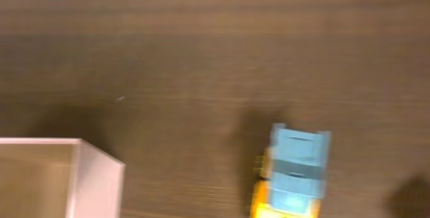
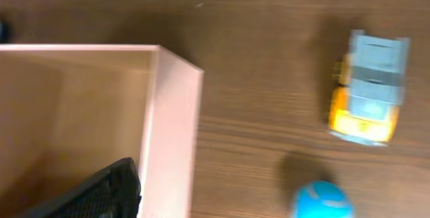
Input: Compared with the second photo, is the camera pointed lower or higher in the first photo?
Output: Higher
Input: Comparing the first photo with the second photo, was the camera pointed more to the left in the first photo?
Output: No
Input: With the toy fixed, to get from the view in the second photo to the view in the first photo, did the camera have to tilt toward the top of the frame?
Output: Yes
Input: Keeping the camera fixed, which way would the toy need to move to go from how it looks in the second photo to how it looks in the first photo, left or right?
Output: Left
